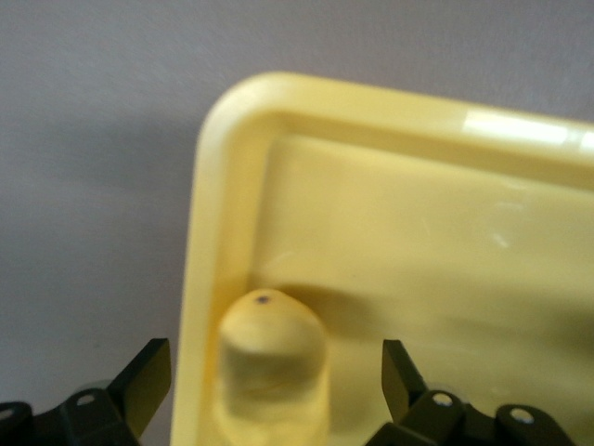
Cam view up-or-down from the tool axis for the tray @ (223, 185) = Up.
approach-axis distance from the gripper tips to the tray = 1.5 centimeters.
L/R of the tray w.r.t. gripper = Left.
the potato z distance from camera = 16.0 centimeters.
